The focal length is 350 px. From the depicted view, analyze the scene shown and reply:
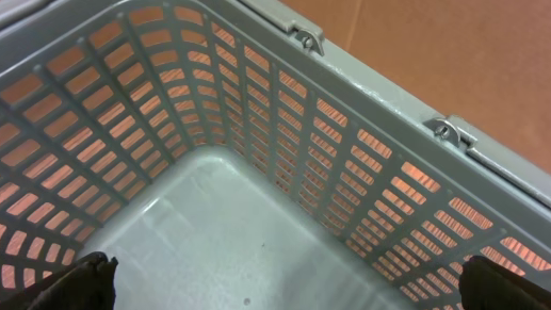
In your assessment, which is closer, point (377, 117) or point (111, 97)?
point (377, 117)

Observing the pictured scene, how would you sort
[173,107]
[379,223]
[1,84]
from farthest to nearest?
[173,107]
[379,223]
[1,84]

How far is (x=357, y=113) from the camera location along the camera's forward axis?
0.220m

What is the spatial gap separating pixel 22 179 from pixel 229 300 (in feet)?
0.735

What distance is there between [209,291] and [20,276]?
17.0 centimetres

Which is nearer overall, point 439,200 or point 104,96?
point 439,200

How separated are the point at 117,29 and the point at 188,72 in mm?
78

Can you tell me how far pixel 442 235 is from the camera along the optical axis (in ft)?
0.804

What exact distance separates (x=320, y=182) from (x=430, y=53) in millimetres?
205

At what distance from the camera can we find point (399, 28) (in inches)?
15.50

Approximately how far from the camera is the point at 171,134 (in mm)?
401

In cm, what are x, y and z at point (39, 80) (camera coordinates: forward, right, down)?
(25.1, -16.6, -5.3)

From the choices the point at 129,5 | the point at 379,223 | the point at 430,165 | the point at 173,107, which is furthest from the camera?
the point at 173,107

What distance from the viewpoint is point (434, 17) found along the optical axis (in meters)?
0.351

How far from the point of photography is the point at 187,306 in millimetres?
375

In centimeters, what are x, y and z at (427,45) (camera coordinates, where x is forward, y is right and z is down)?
(38.0, 17.4, -12.5)

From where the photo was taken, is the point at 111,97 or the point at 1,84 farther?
the point at 111,97

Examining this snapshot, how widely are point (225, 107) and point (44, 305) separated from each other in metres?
0.310

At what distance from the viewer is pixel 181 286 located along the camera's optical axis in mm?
384

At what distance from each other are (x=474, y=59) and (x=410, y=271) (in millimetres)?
227

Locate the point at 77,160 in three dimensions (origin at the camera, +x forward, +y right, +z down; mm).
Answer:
(319, -176, 5)

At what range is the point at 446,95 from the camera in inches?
15.96

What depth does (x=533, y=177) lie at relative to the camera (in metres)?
0.170
